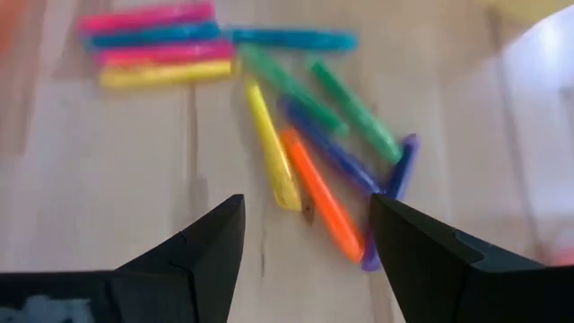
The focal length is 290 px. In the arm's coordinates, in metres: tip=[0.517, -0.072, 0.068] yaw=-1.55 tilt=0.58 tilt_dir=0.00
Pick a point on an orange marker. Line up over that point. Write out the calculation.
Orange marker: pixel (342, 227)
Where the gripper would land: (300, 215)
Offset right in the picture ≈ 0.024 m
Offset up in the picture ≈ -0.007 m
Picture right, in the arm's axes = (cos(yaw), sin(yaw)) = (cos(-1.55), sin(-1.55)) = (0.021, -1.000)
Picture up, in the arm's axes = (-sin(yaw), cos(yaw)) = (1.000, 0.021)
Move = offset right × picture right + offset up × picture up = 0.024 × (0.021, -1.000) + (-0.007) × (1.000, 0.021) = (-0.006, -0.024) m
New position = tip + move = (0.517, -0.072) + (-0.006, -0.024) = (0.511, -0.096) m
Distance to move = √((-0.006)² + (-0.024)²) = 0.025 m
Lined up before moving (within 0.02 m)? 0.025 ≥ 0.02, so no
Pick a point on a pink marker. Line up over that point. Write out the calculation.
Pink marker: pixel (213, 49)
Where the gripper would land: (300, 215)
Offset right in the picture ≈ -0.056 m
Offset up in the picture ≈ 0.104 m
Picture right, in the arm's axes = (cos(yaw), sin(yaw)) = (cos(-1.55), sin(-1.55)) = (0.021, -1.000)
Picture up, in the arm's axes = (-sin(yaw), cos(yaw)) = (1.000, 0.021)
Move = offset right × picture right + offset up × picture up = -0.056 × (0.021, -1.000) + 0.104 × (1.000, 0.021) = (0.103, 0.058) m
New position = tip + move = (0.517, -0.072) + (0.103, 0.058) = (0.620, -0.014) m
Distance to move = √(0.103² + 0.058²) = 0.118 m
Lined up before moving (within 0.02 m)? 0.118 ≥ 0.02, so no
